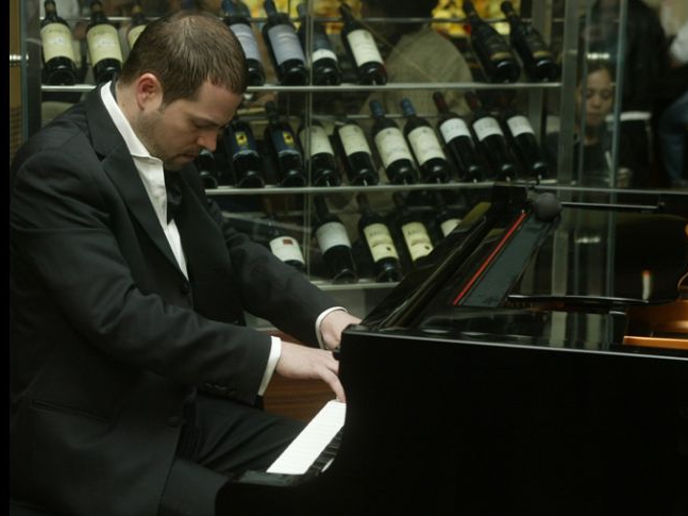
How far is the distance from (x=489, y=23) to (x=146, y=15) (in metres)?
1.29

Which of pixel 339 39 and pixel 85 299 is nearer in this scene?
pixel 85 299

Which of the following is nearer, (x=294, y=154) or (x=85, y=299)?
(x=85, y=299)

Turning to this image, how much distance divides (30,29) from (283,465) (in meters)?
2.11

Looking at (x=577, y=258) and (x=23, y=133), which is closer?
(x=577, y=258)

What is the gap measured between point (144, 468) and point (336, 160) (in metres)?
2.16

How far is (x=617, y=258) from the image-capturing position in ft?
7.76

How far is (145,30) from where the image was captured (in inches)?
81.9

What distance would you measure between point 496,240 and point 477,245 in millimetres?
66

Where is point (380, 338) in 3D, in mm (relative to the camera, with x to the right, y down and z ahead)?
(47, 105, 1410)

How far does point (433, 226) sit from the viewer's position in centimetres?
410

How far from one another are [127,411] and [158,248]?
0.31 meters

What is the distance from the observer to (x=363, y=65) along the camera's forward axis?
3.76m

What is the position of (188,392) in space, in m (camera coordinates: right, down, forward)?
(-0.29, 0.25, 2.05)

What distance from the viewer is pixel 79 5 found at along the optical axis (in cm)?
354

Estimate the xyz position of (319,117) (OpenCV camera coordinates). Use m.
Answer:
(-0.09, -0.51, 3.92)

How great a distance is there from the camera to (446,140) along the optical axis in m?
3.96

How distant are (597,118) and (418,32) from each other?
77 cm

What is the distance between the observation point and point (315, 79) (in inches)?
147

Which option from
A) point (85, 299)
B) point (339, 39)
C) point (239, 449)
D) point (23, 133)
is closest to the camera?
point (85, 299)

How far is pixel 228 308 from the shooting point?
2.28 metres

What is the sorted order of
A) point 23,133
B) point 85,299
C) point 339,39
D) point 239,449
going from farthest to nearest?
1. point 339,39
2. point 23,133
3. point 239,449
4. point 85,299

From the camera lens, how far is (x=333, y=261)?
12.7 ft
